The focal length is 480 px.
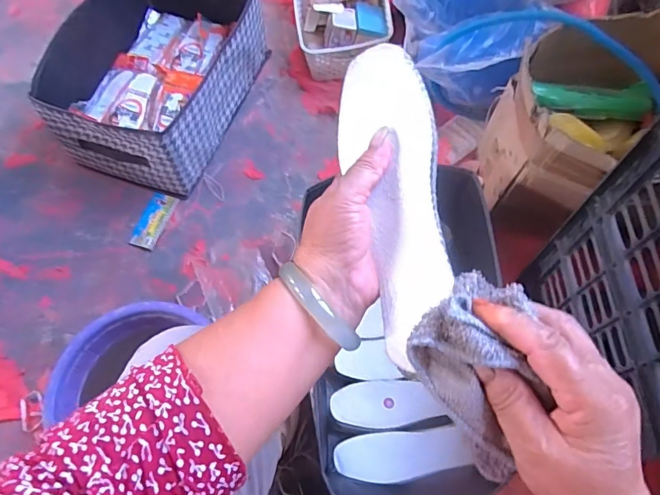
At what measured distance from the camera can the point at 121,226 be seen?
93.6 centimetres

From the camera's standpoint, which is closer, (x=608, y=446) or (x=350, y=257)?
(x=608, y=446)

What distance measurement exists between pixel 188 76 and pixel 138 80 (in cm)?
11.7

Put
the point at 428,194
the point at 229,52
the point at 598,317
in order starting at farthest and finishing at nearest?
the point at 229,52 → the point at 598,317 → the point at 428,194

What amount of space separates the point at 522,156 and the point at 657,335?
370mm

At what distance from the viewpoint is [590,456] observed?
228mm

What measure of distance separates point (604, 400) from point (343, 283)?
0.156 metres

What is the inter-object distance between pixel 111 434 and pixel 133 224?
2.459ft

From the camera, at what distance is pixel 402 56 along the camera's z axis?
345 mm

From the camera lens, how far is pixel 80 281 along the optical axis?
35.31 inches

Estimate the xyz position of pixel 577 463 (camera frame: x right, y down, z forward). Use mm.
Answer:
(118, 105, 229)

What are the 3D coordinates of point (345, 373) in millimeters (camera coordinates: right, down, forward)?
(22, 204, 753)

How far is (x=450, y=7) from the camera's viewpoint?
34.17 inches

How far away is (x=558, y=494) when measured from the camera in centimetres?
23.5

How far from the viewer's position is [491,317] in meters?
0.260

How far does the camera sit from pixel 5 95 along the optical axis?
1.060 metres

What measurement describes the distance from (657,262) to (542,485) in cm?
30.8

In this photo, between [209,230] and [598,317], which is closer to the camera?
[598,317]

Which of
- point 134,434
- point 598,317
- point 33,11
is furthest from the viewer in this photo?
point 33,11

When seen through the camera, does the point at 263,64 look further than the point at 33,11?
No

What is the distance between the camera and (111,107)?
39.00 inches

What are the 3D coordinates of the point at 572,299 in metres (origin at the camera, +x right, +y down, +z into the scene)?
(0.298, 0.067, 0.607)

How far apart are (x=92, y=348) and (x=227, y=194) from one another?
39.9 centimetres
